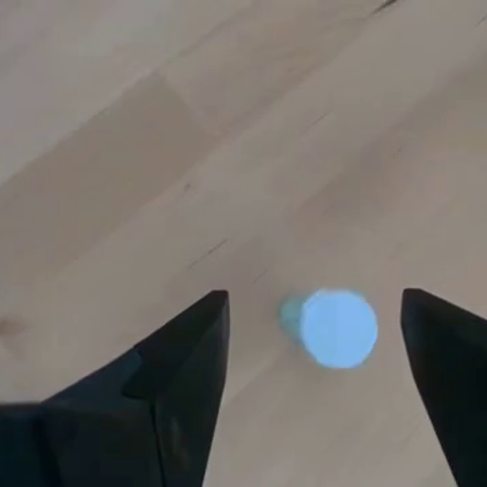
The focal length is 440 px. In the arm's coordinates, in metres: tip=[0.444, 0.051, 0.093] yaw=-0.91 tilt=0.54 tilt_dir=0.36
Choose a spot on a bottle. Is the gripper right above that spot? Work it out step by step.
Bottle: pixel (334, 329)
Going straight down, the gripper lands at: (257, 313)
Error right in the picture ~ 0.019 m
Error up in the picture ~ -0.006 m
Picture right, in the arm's axes = (cos(yaw), sin(yaw)) = (cos(-0.91), sin(-0.91)) = (0.614, -0.790)
Picture up, in the arm's axes = (-sin(yaw), cos(yaw)) = (0.790, 0.614)
Move = error right * picture right + error up * picture up = 0.019 * (0.614, -0.790) + (-0.006) * (0.790, 0.614) = (0.007, -0.019) m
Target = tip + move = (0.444, 0.051) + (0.007, -0.019) = (0.451, 0.032) m
Length of the move = sqrt(0.007**2 + (-0.019)**2) = 0.02025 m
Lined up (within 0.02 m)? 0.02025 >= 0.02, so no
